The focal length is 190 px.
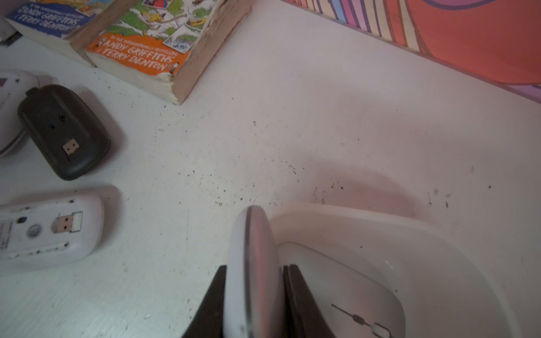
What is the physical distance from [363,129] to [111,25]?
0.335 m

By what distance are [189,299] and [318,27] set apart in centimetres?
35.4

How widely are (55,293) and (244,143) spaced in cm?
20.5

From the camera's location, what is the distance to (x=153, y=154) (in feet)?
0.671

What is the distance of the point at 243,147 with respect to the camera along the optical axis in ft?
0.685

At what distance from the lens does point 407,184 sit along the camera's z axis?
19.7cm

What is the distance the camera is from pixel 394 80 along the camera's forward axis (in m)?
0.248

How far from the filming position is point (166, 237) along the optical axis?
0.175 m

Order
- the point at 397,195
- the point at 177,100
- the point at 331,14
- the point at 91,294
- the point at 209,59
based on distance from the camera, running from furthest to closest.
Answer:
the point at 331,14
the point at 209,59
the point at 177,100
the point at 397,195
the point at 91,294

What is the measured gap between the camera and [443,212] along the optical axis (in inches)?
7.40

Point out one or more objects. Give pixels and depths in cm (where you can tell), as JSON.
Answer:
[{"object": "storage box", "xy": [380, 222]}, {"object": "white mouse", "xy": [252, 263], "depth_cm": 6.6}]

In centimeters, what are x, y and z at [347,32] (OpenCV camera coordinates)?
(12.8, -18.9, 28.0)

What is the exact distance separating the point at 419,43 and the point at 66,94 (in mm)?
466

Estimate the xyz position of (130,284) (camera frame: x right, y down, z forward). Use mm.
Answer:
(-112, 93, 162)

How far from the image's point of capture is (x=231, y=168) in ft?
0.655

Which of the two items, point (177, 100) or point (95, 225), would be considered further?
point (177, 100)

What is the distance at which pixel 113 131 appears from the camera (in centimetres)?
21.4

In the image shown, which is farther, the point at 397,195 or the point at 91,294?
the point at 397,195
